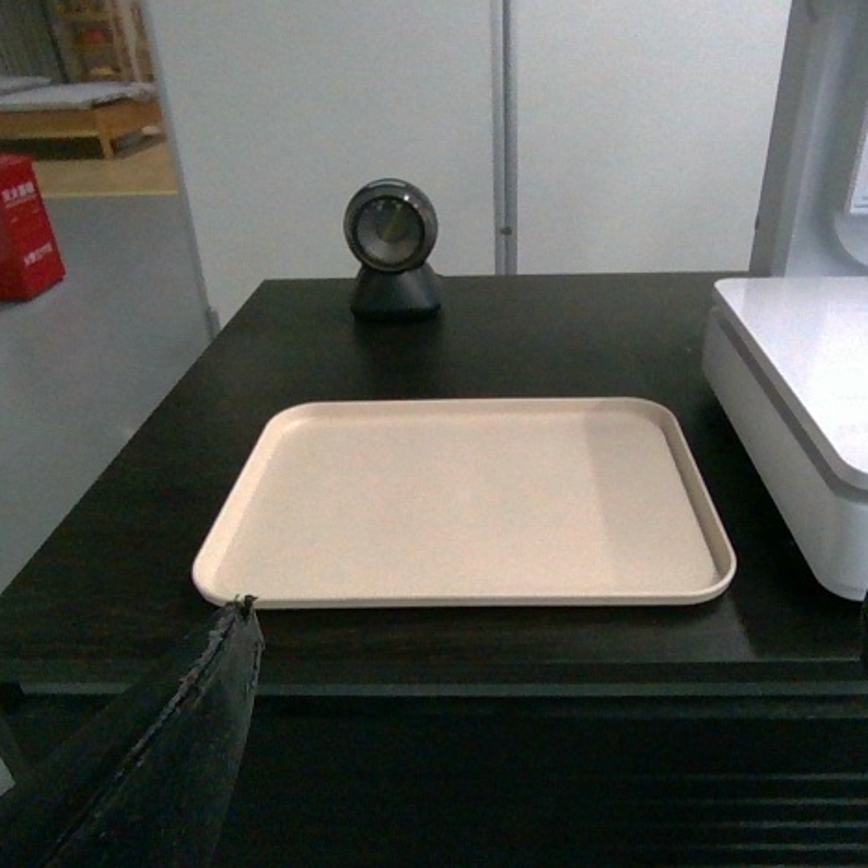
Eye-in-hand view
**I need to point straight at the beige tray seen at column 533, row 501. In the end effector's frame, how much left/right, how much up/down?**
right by 2.2 cm / down by 20.9 cm

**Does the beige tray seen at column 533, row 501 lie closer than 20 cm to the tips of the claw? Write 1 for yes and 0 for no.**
0

